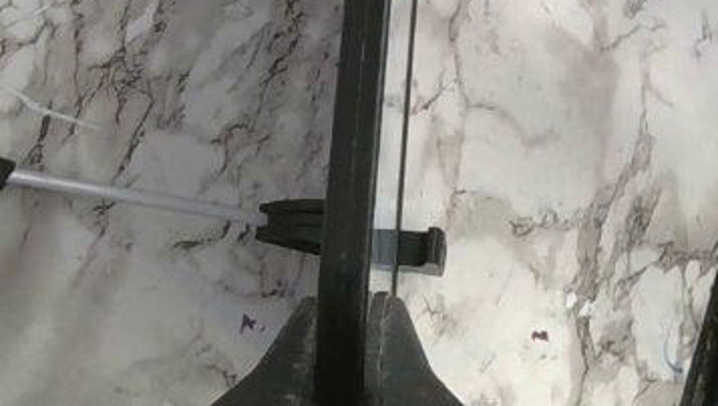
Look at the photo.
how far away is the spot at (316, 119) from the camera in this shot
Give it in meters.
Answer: About 0.330 meters
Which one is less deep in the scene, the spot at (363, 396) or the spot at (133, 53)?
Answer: The spot at (363, 396)
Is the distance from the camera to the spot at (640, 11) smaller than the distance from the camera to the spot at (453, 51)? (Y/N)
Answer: N
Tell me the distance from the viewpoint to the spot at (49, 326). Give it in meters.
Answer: About 0.263 meters
